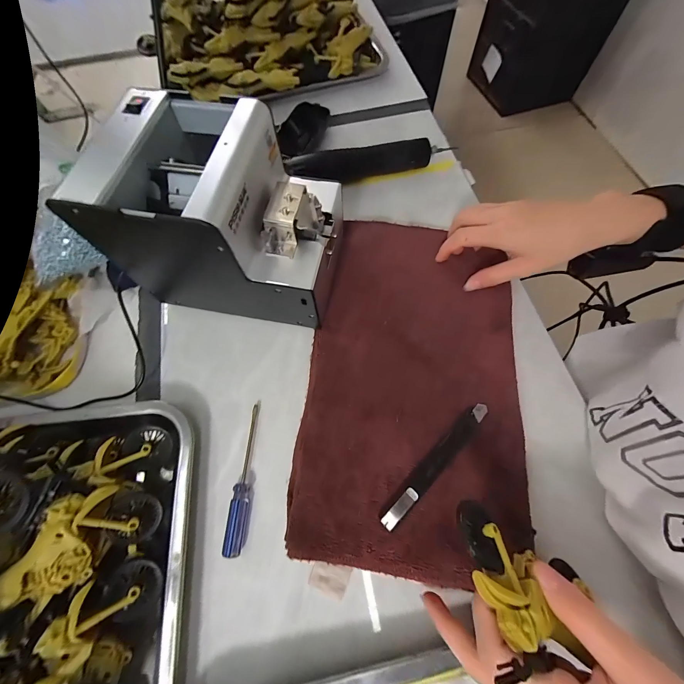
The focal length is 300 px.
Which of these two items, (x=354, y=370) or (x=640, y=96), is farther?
(x=640, y=96)

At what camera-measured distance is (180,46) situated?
466 mm

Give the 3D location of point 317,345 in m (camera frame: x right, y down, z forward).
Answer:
(-0.024, 0.003, 0.295)

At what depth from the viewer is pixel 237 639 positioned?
21.9cm

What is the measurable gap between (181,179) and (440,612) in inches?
14.82

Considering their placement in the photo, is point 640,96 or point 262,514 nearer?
point 262,514

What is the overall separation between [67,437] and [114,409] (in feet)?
0.13

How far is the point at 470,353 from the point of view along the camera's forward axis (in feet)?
0.96

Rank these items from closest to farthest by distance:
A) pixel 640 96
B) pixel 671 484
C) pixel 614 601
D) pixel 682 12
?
pixel 671 484, pixel 614 601, pixel 682 12, pixel 640 96

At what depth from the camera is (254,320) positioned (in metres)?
0.32

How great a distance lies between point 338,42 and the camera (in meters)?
0.43

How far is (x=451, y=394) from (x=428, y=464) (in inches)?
2.75

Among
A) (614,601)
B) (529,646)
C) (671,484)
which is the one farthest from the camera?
(614,601)

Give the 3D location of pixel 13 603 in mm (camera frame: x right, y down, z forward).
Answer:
(-208, 166, 188)

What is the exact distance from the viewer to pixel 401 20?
908 mm

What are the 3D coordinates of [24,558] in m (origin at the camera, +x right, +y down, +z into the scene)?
(-0.207, 0.141, 0.193)

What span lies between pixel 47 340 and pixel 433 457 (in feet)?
1.27

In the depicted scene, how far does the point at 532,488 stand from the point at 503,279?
0.645 feet

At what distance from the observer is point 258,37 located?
0.43 m

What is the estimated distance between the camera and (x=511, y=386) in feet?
0.91

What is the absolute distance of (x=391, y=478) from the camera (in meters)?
0.26

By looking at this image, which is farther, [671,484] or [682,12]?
[682,12]

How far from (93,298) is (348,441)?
311 mm
